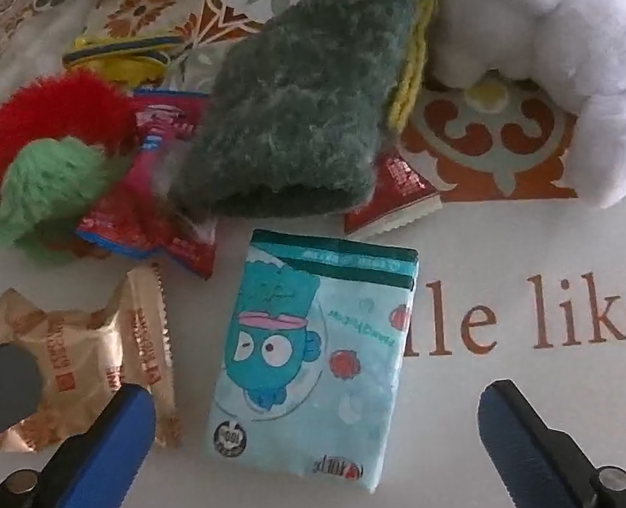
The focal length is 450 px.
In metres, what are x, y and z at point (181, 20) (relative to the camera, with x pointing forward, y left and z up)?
(0.222, 0.074, 0.133)

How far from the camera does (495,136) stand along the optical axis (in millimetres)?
164

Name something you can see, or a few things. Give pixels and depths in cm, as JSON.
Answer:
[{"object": "white plush toy", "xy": [541, 30], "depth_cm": 13.0}, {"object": "light blue tissue pack", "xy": [308, 352], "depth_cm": 12.2}, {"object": "red snack wrapper", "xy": [148, 214], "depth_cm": 15.3}, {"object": "gold snack packet", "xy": [89, 344], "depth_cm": 13.5}]

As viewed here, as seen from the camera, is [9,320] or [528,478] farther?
[9,320]

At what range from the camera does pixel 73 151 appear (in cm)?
13.3

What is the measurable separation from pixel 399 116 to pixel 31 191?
0.408ft

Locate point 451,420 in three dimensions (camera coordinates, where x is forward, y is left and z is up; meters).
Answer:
(0.134, -0.045, -0.054)

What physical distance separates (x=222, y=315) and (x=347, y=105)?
87 mm

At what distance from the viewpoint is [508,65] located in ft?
0.50

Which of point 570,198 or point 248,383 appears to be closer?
point 248,383

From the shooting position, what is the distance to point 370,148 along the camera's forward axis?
0.395 feet

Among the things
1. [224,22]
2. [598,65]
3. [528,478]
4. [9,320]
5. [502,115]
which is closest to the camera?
[528,478]

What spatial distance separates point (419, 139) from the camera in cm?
17.0

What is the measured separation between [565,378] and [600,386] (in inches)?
0.58

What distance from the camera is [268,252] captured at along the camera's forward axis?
5.36 inches

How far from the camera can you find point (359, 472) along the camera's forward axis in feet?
0.36

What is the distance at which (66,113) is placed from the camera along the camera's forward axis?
0.15 metres

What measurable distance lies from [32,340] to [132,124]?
0.303 feet
